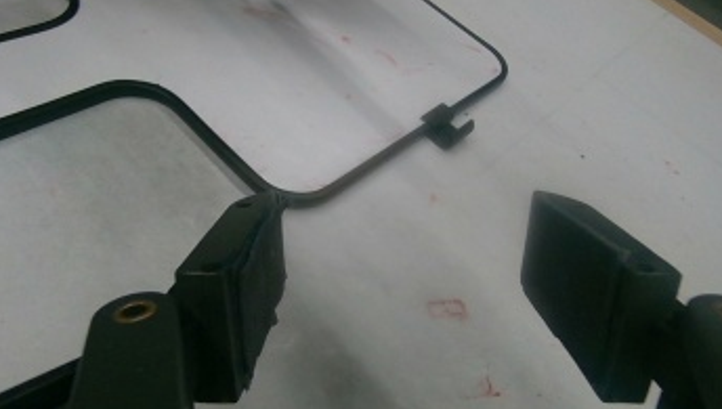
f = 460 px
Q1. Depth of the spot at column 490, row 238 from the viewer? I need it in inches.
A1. 6.9 in

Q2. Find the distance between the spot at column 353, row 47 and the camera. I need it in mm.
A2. 216 mm

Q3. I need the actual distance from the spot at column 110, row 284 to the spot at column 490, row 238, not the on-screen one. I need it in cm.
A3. 12.9 cm

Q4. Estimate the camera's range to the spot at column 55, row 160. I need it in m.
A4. 0.147 m

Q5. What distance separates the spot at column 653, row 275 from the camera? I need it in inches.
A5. 2.7 in

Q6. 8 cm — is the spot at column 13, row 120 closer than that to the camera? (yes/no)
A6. No

